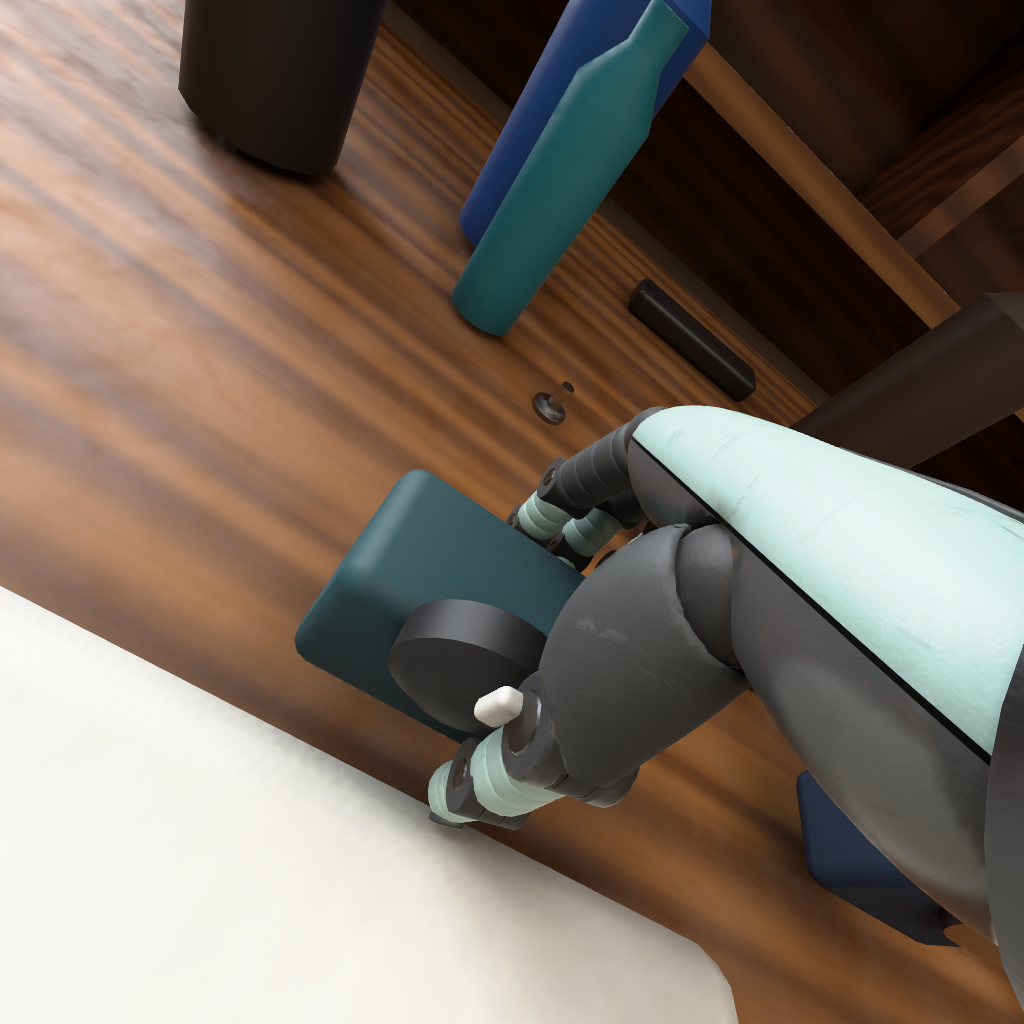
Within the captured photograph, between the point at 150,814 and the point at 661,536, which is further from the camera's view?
the point at 150,814

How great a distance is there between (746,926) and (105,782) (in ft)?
0.904

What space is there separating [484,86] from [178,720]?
3.098 ft

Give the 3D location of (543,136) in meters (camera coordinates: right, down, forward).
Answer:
(0.018, -0.219, 0.297)

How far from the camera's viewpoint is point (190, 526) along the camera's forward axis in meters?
0.197

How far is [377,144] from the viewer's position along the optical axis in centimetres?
44.8

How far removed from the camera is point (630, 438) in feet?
0.415

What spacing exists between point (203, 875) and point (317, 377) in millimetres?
225

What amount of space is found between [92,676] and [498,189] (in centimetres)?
41.1

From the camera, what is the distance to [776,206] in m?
0.730

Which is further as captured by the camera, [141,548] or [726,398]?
[726,398]

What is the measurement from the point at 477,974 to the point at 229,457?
0.663 ft

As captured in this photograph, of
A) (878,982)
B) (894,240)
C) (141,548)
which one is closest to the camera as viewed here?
(141,548)

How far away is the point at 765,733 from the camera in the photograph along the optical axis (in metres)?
0.321

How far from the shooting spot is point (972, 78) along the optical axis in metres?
0.600

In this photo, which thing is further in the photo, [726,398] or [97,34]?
[726,398]

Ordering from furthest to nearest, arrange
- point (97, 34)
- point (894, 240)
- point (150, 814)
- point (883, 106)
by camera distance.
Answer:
1. point (883, 106)
2. point (894, 240)
3. point (97, 34)
4. point (150, 814)

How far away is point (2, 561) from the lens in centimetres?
16.1

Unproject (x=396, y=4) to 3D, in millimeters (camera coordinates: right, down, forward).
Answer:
(-156, -687, 689)

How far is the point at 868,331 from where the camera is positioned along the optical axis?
80.7 cm

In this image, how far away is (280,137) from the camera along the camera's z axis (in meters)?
0.319

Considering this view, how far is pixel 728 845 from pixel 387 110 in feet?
2.138

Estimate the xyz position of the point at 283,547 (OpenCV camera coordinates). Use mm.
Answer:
(-96, 15, 213)
